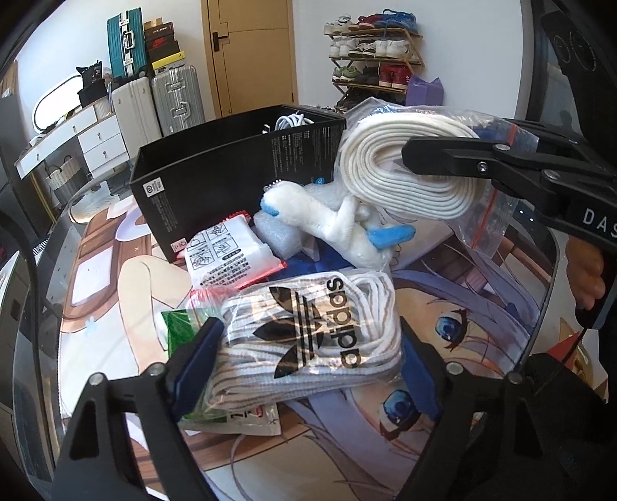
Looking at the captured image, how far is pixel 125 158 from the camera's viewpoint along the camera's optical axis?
1275 millimetres

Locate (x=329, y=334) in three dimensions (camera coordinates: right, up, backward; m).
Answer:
(0.010, -0.034, -0.098)

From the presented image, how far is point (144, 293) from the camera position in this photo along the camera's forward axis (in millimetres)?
145

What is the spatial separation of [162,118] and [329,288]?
1.864 meters

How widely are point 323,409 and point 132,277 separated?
17.4cm

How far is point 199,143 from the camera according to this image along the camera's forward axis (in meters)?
0.217

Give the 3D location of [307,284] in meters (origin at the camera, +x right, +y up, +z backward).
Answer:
(0.000, -0.014, -0.115)

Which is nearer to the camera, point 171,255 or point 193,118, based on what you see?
point 171,255

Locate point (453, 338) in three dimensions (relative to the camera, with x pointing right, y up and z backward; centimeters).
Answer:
(8.6, -4.9, -11.5)

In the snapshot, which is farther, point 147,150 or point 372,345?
point 147,150

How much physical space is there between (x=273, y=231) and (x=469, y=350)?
0.145 metres

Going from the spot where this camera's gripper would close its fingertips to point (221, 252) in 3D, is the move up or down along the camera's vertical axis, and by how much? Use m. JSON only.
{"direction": "up", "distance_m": 0.037}

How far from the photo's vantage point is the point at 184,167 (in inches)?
5.14

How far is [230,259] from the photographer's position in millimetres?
132

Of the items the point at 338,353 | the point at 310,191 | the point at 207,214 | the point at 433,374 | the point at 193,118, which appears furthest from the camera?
the point at 193,118

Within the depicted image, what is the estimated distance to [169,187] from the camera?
0.434 ft

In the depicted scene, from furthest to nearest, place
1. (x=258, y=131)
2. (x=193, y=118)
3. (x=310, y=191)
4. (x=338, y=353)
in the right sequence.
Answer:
(x=193, y=118), (x=258, y=131), (x=310, y=191), (x=338, y=353)

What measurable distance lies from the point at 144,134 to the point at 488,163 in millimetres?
1926

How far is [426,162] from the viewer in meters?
0.094

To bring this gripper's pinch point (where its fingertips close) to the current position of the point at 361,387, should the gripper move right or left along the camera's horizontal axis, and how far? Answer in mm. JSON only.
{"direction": "right", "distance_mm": 27}

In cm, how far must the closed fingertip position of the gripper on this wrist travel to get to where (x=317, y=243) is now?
6.3

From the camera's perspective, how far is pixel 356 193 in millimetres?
123

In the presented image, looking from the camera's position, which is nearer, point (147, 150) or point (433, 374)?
point (433, 374)

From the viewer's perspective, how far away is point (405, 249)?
16.9 centimetres

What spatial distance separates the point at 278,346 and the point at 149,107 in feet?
6.163

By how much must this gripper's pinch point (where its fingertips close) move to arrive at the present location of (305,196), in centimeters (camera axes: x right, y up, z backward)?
(-0.1, 7.1, -1.0)

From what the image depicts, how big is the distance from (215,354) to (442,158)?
134 mm
